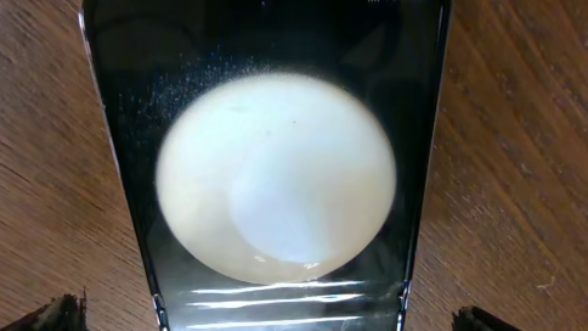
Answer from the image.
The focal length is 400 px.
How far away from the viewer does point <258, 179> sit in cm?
Around 9.4 cm.

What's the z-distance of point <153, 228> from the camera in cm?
Around 9.8 cm.

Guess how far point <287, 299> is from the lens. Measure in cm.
Around 10.9 cm.

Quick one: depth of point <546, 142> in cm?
Around 10.5 cm.

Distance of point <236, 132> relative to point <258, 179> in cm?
Around 1.3 cm.

